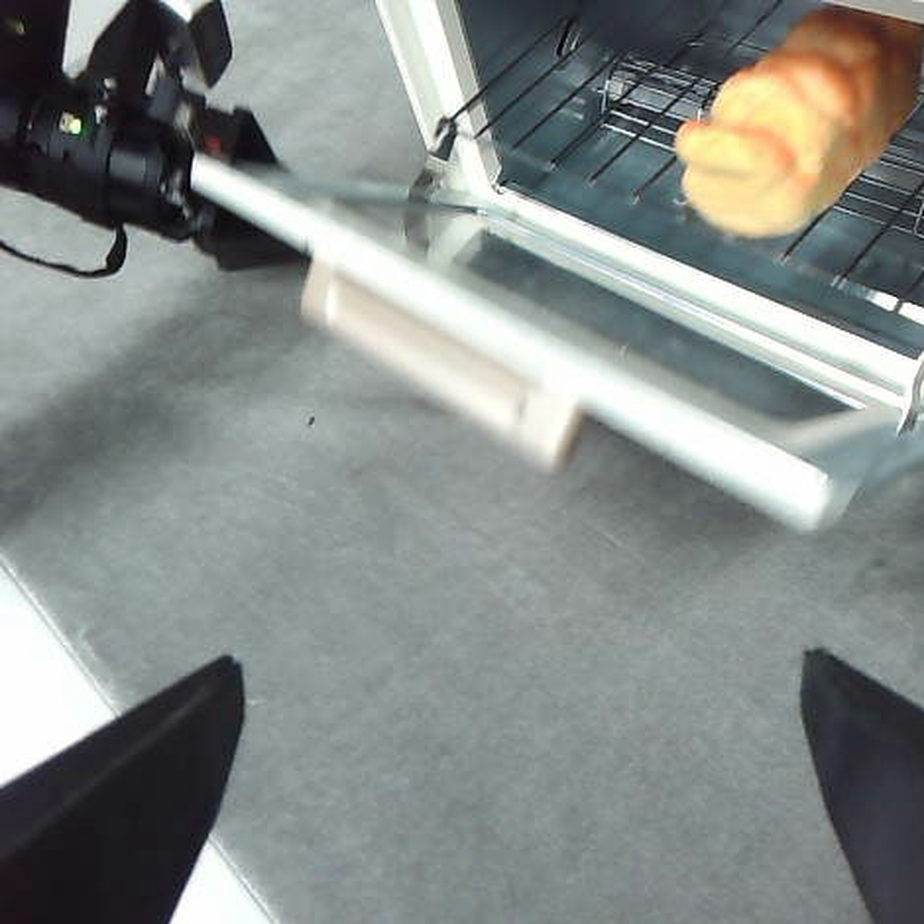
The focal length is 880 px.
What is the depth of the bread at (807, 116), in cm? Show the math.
Actual span ≈ 5.6 cm
Edges: (756, 65), (861, 170)
Span in pixels = √((861 - 756)² + (170 - 65)²) = 148 px
Distance = focal length × actual span / span in pixels = 880 × 5.6 / 148 = 33.3 cm
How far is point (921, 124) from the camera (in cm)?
43.5
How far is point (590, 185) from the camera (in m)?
0.495
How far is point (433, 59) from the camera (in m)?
0.415
